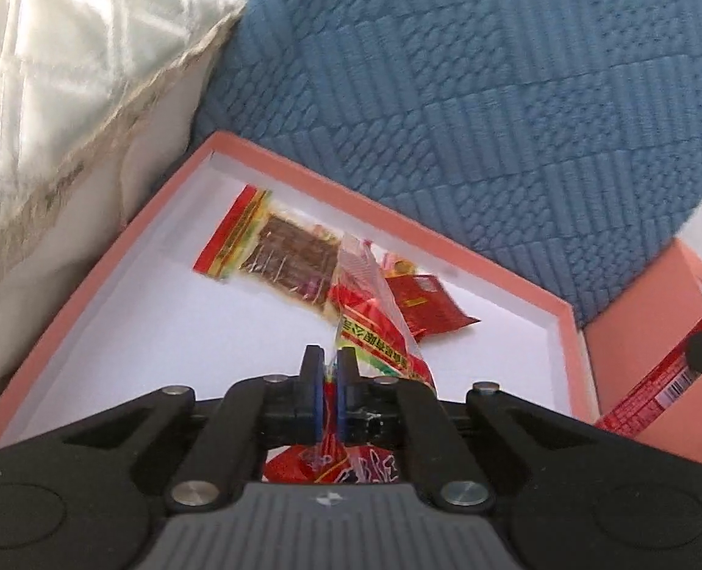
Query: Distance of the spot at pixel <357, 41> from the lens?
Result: Roughly 249 mm.
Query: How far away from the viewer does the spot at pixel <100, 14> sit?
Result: Roughly 173 mm.
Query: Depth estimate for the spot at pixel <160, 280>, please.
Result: Roughly 251 mm.
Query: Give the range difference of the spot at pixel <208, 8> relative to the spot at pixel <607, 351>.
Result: Roughly -112 mm.
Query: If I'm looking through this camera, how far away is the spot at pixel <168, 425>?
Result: Roughly 80 mm.
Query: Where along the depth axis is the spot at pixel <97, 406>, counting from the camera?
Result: Roughly 196 mm.
